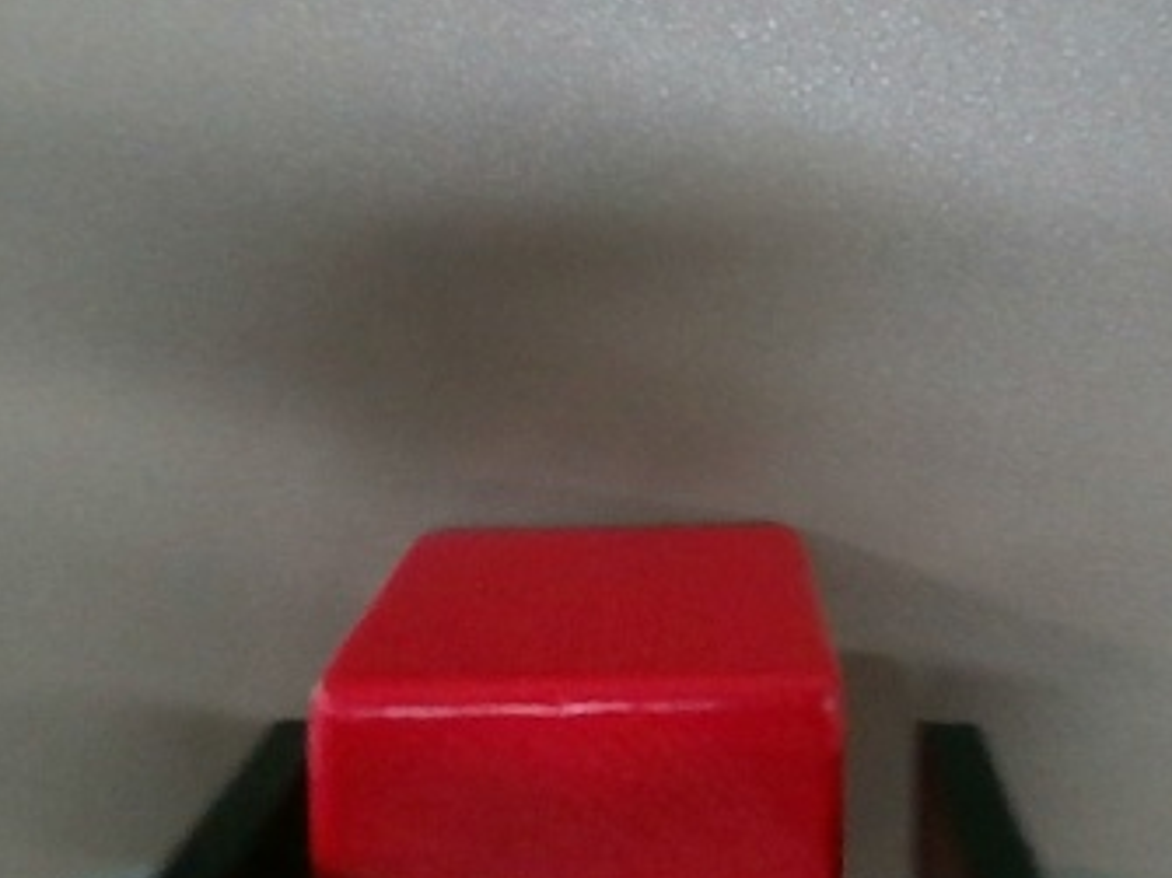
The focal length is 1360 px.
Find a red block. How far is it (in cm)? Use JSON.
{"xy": [572, 725], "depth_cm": 12.2}
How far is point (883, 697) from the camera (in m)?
0.18
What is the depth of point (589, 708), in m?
0.12
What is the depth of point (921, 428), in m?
0.17
